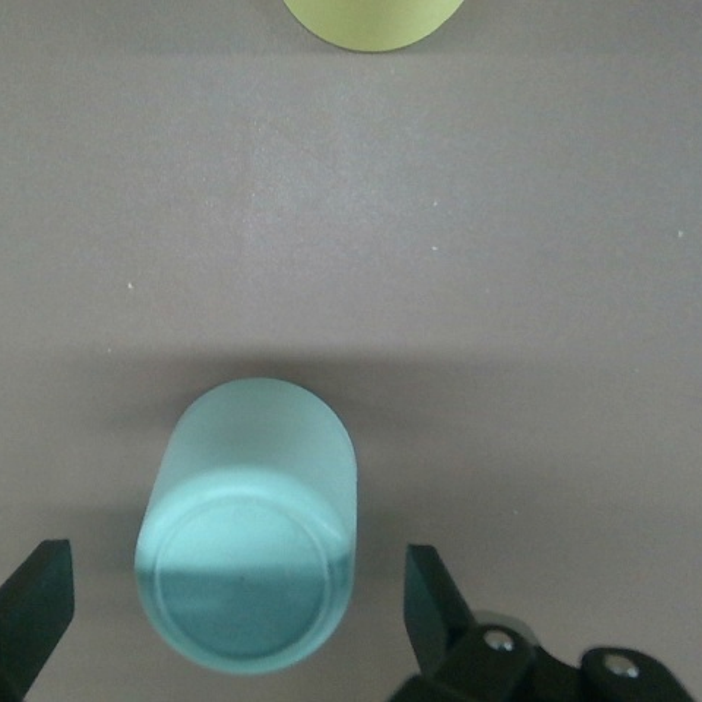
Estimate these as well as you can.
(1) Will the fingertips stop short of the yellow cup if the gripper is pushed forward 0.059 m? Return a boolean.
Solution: false
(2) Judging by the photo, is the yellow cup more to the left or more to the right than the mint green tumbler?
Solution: right
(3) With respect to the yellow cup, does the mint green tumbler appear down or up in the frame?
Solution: down
